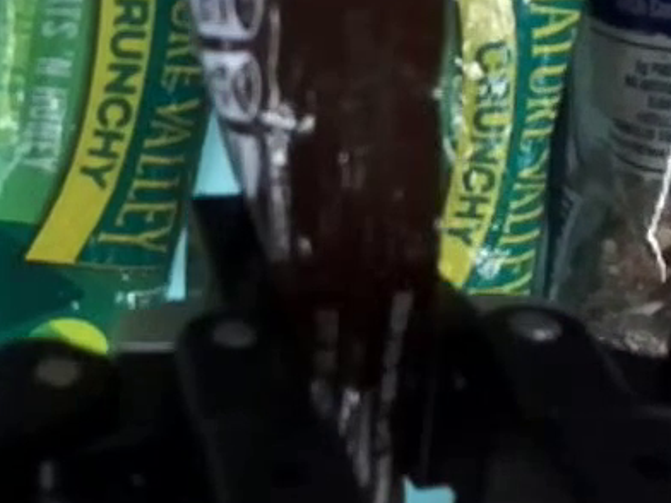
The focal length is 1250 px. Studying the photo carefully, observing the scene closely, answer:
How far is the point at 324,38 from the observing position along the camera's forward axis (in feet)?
0.416

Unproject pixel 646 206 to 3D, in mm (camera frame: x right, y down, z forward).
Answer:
(50, -8, 222)

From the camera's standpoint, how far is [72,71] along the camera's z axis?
0.576 feet

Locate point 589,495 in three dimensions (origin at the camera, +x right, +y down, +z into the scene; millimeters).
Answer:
(18, 18, 101)

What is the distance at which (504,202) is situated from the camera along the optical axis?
208mm

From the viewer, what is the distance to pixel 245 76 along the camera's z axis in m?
0.129

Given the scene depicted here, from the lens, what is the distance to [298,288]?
13.8cm

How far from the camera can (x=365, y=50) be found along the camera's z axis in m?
0.128

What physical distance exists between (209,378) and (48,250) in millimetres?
83

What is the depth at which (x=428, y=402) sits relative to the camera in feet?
0.483

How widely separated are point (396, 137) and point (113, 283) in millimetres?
78

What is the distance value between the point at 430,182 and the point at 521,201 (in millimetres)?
75

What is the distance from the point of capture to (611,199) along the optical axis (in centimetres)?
22.5

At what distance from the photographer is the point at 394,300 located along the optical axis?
14.1cm

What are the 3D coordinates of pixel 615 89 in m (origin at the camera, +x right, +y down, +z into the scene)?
(0.044, -0.026, 0.213)
